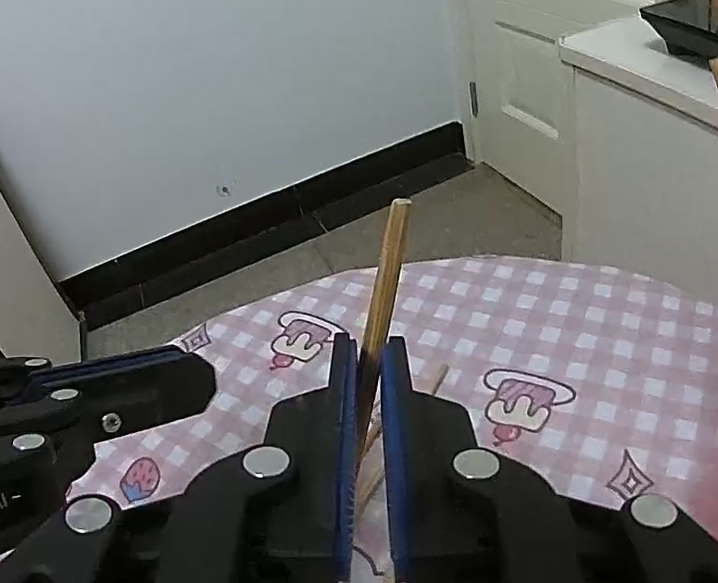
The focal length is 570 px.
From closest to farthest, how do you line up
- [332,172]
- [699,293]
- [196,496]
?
[196,496]
[699,293]
[332,172]

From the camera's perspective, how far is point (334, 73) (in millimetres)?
1544

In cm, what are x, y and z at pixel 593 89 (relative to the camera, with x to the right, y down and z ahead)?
(23.4, -19.5, 50.8)

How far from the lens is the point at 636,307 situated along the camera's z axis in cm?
33.9

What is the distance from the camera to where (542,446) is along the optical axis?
287 millimetres

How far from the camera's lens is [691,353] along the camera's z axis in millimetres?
303

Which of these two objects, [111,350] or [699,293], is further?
[111,350]

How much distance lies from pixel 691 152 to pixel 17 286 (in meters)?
1.325

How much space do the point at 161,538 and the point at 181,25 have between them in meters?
1.479

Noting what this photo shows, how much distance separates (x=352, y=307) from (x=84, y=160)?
1295mm

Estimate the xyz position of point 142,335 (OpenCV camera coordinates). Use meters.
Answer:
(-0.595, 0.133, 1.503)

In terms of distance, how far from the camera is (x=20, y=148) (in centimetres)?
130.2

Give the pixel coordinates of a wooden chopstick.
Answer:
(390, 256)

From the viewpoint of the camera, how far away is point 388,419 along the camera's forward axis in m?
0.096

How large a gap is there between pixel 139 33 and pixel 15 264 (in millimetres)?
658

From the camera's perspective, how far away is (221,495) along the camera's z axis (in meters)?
0.075

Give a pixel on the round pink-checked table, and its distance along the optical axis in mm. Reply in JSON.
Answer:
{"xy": [552, 330], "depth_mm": 344}

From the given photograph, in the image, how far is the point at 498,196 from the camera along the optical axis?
1.656 meters

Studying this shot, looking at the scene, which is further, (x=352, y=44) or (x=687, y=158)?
(x=352, y=44)
